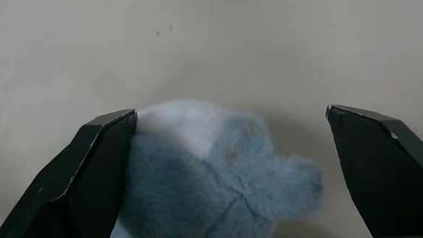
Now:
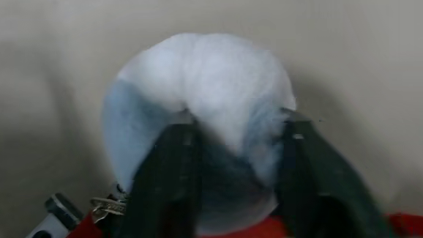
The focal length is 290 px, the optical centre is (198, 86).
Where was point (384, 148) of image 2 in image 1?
hidden
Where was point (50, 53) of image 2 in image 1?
[15, 184]
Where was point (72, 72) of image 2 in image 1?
hidden
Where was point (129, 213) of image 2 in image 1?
on the gripper
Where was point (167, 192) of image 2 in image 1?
on the gripper
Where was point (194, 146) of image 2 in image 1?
on the gripper
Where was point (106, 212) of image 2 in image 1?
out of view
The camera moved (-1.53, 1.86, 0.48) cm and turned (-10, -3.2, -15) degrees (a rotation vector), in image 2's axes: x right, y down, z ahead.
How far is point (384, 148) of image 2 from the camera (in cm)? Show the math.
Same point in image 1: hidden, so can't triangulate
Depth ≈ 13.0 cm
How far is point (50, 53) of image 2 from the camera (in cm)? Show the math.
Same point in image 1: (15, 184)
Lens distortion: small
With the camera's turn undone = (15, 184) rotated by (10, 3.2, 15) degrees = (30, 84)
Disparity in y = 84 - 53 = 31 px
Pixels from centre = 84 - 86 = -2 px
Depth = (focal length × move down - pixels from centre × move ahead) / disparity = (290 × 1.86 - (-2) × 0.48) / 31 = (539.4 - (-0.96)) / 31 = 540.36 / 31 = 17.4 cm
